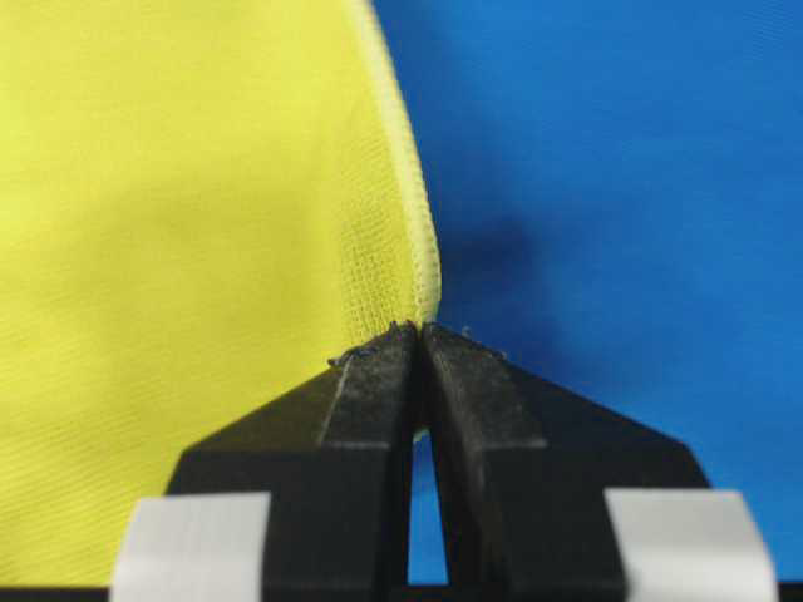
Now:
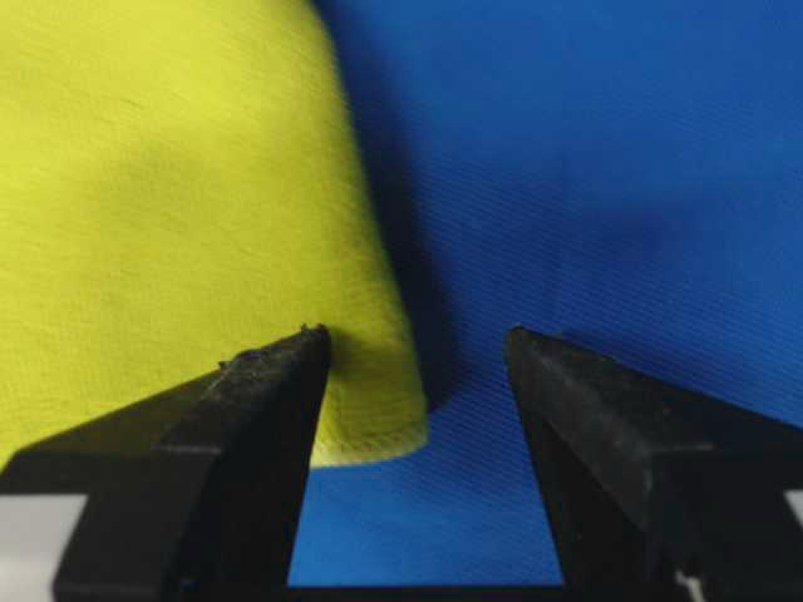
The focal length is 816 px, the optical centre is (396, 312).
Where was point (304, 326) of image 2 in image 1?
moved
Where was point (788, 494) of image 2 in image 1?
on the gripper
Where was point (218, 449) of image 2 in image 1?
on the gripper
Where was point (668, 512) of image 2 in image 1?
on the gripper
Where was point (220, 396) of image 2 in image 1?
on the gripper
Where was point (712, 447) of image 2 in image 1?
on the gripper
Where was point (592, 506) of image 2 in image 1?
on the gripper
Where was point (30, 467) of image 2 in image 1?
on the gripper
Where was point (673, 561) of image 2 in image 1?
on the gripper
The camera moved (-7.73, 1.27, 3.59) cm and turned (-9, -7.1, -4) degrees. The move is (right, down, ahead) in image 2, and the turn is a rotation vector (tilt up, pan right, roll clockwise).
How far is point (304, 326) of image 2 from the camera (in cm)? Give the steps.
In image 1: it moved, so can't triangulate
Depth by eye ≈ 16.9 cm
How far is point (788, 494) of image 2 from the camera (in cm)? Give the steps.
In image 1: it moves with the camera, so can't triangulate
Depth by eye ≈ 8.0 cm
